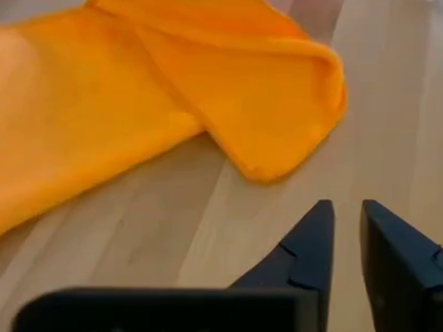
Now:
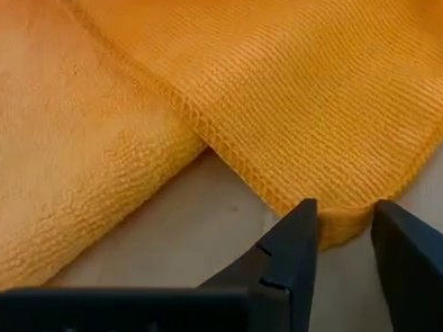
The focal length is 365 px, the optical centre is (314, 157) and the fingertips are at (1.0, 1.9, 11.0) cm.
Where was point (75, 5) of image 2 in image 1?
[145, 48]
